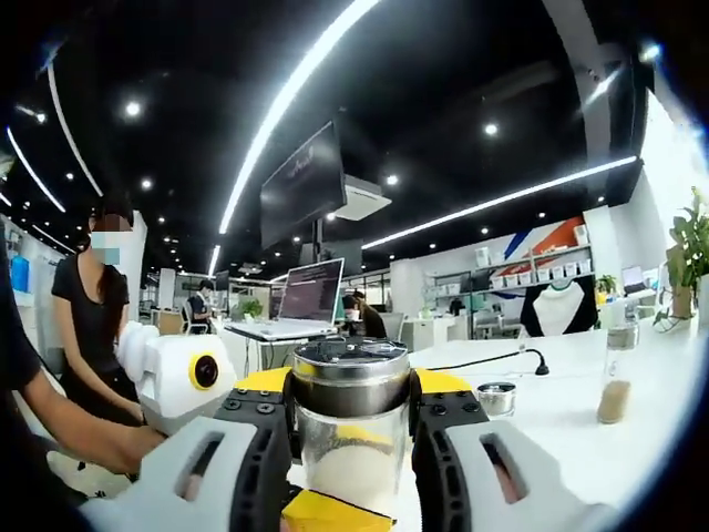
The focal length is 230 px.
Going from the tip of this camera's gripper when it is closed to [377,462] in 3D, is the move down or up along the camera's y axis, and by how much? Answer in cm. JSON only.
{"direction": "down", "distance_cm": 3.1}

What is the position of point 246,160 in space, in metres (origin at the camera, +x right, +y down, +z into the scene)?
(-1.166, -1.163, 2.202)

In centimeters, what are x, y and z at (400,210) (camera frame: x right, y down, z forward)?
(93.8, -108.9, 442.2)

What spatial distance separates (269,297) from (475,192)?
5207 millimetres

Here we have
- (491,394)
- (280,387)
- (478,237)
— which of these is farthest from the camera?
(478,237)

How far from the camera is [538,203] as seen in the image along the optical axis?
3562mm

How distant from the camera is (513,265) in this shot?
4.190m

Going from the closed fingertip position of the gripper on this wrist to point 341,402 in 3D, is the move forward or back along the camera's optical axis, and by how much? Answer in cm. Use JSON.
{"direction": "back", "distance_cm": 4.9}

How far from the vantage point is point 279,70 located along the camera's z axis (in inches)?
60.80

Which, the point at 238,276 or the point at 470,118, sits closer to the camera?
the point at 470,118

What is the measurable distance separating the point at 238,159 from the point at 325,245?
1951 mm

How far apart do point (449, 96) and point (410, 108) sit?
0.466 metres

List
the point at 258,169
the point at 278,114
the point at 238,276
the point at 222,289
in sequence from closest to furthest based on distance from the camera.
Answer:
1. the point at 278,114
2. the point at 258,169
3. the point at 222,289
4. the point at 238,276

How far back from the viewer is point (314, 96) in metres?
1.985

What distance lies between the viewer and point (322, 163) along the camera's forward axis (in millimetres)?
735

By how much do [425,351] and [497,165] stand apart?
3.315 metres

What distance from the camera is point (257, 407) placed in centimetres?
6.4

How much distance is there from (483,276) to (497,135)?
7.107ft

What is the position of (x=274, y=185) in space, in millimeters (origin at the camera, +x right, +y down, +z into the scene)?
(-364, -373, 1002)

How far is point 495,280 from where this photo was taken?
14.522 ft

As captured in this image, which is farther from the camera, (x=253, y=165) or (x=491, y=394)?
(x=253, y=165)

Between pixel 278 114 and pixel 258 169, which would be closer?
pixel 278 114

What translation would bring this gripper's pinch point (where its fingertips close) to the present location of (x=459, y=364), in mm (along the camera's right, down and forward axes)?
(311, 242, 483)

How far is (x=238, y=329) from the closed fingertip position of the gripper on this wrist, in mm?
659

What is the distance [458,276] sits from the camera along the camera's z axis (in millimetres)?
5171

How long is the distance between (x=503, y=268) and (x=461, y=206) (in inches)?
67.59

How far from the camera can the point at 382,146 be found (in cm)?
277.4
